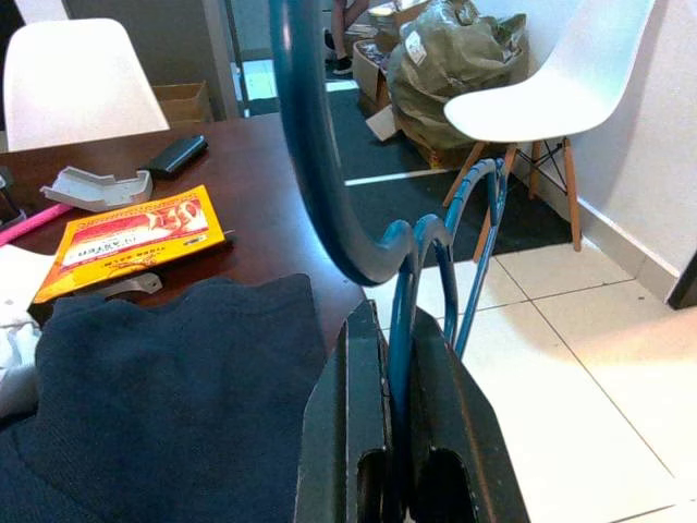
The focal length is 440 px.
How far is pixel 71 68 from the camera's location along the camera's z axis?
3.116ft

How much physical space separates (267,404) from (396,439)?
0.566 feet

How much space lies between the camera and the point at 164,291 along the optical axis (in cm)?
32.9

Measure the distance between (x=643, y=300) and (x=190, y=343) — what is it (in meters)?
1.515

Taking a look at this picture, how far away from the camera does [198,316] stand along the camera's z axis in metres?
0.274

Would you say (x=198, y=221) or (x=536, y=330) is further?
(x=536, y=330)

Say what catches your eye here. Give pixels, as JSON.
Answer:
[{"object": "thin blue hanger", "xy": [317, 163]}]

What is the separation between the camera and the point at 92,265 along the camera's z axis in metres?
0.328

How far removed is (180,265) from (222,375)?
5.56 inches

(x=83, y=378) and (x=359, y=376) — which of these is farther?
(x=83, y=378)

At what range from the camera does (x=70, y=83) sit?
0.954 m

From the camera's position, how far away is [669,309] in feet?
4.385

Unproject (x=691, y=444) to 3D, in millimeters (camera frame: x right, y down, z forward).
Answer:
(782, 447, 1002)

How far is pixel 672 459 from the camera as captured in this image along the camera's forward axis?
97.3 centimetres

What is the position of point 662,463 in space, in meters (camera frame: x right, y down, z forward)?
(0.692, 0.475, 0.966)

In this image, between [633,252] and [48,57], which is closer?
[48,57]

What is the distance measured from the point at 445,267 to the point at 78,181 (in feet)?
1.450

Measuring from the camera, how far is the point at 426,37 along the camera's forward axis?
5.675ft
